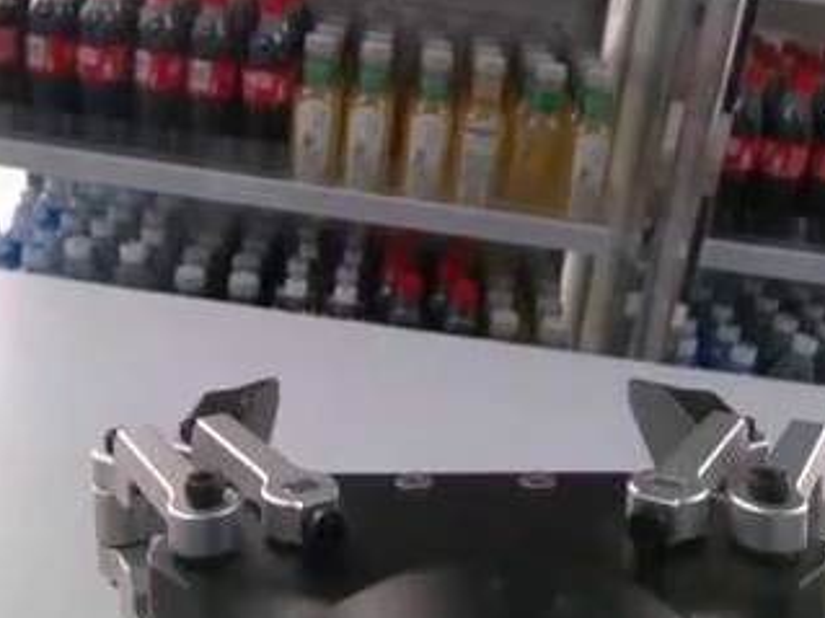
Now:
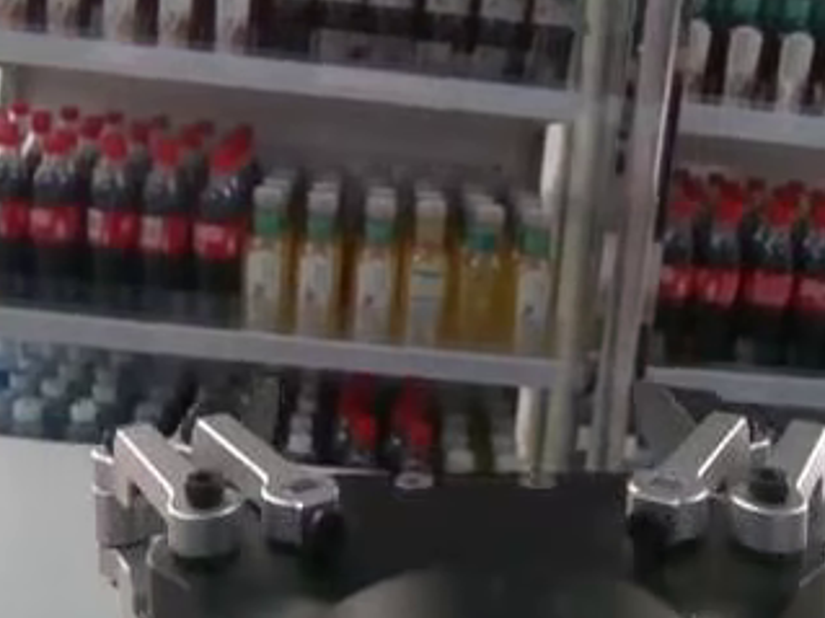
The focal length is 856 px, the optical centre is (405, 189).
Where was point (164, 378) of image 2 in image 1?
[212, 225]
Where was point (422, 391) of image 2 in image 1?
[470, 249]
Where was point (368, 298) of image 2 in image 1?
[420, 154]
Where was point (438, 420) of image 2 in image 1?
[484, 278]
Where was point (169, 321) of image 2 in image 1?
[217, 168]
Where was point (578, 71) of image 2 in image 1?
out of view
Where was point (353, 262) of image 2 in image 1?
[405, 116]
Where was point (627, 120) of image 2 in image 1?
out of view
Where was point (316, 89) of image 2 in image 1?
out of view
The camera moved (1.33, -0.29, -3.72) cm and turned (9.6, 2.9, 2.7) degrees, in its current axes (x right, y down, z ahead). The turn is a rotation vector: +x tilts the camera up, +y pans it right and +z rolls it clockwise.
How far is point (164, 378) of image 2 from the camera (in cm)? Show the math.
Same point in image 1: (212, 225)
Lens distortion: small
Corrected for the turn = (212, 225) rotated by (-9.6, -2.9, -2.7) degrees = (166, 383)
Shift in y = 383 − 378 = 5 px, too small to triangulate
Depth ≈ 131.7 cm
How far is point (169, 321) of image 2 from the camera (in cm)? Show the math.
Same point in image 1: (217, 168)
Lens distortion: small
Corrected for the turn = (217, 168) rotated by (-9.6, -2.9, -2.7) degrees = (171, 323)
Shift in x = 171 − 169 = 2 px, too small to triangulate
Depth ≈ 111.1 cm
